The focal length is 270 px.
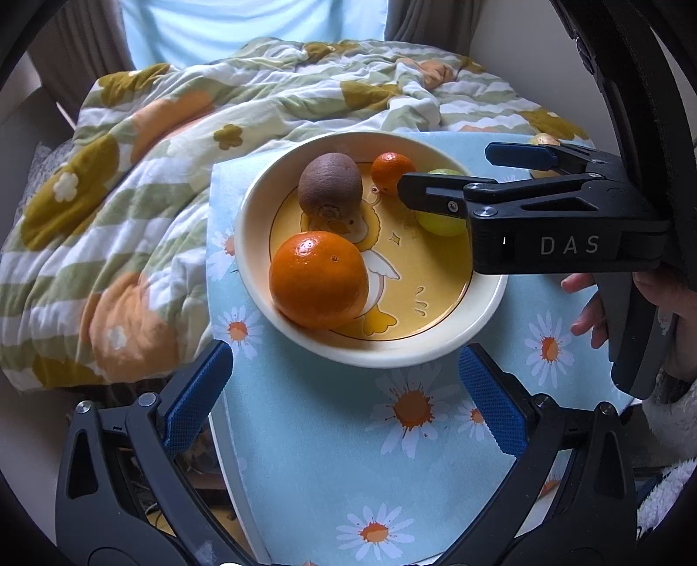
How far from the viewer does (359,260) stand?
0.152 m

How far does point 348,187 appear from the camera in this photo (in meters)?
0.188

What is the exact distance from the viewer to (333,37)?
3.369ft

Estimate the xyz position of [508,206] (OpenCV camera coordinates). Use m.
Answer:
(0.057, -0.021, 0.081)

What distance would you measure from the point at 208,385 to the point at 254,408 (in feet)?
0.273

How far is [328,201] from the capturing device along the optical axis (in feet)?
0.610

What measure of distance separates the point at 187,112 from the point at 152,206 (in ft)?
0.967

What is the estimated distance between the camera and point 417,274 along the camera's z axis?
0.195 meters

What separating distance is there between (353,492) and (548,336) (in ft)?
0.652

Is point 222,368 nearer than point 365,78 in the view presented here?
Yes

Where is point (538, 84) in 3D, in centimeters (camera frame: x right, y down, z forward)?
(83.4, -79.3, 72.9)

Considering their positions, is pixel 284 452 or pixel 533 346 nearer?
pixel 284 452

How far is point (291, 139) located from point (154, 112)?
372mm

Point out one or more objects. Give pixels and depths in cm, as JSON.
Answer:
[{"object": "blue daisy-printed bench", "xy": [327, 456], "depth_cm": 14.1}, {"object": "brown fuzzy kiwi", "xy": [329, 185], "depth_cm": 18.5}, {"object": "large glossy orange", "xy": [317, 278], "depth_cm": 13.6}, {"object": "small mandarin", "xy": [392, 170], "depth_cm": 20.0}, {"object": "round green apple", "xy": [440, 224], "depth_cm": 18.7}]

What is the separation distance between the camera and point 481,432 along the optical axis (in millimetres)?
148

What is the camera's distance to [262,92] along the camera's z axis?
0.609 metres

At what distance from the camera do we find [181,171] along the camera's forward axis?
0.451 meters

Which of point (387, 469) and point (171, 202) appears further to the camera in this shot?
point (171, 202)
